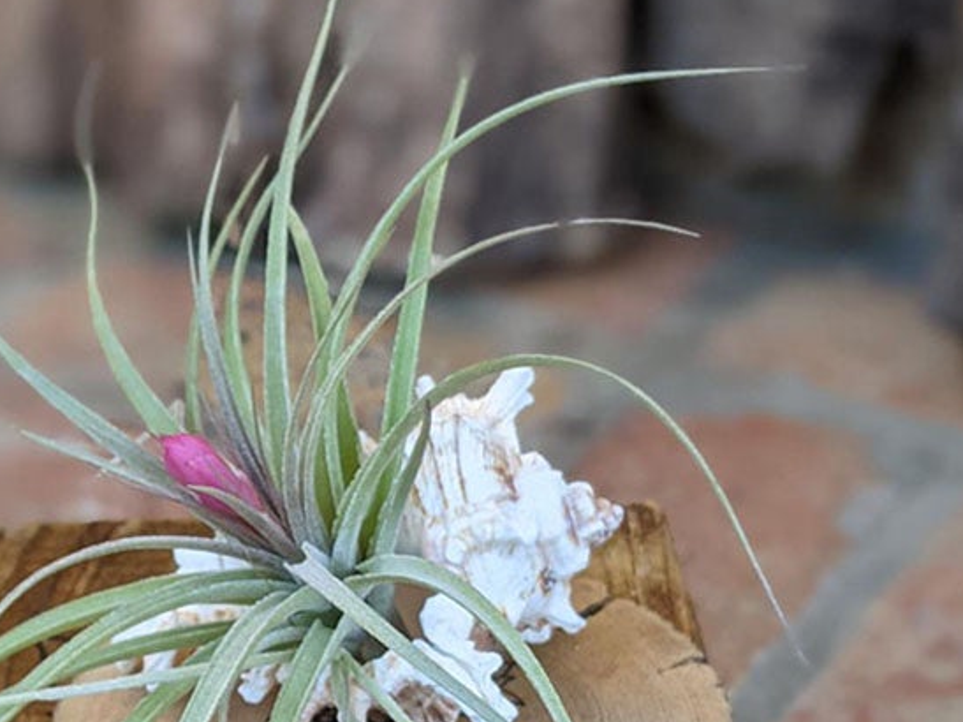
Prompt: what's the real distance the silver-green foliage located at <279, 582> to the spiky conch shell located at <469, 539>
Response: approximately 3.6 cm

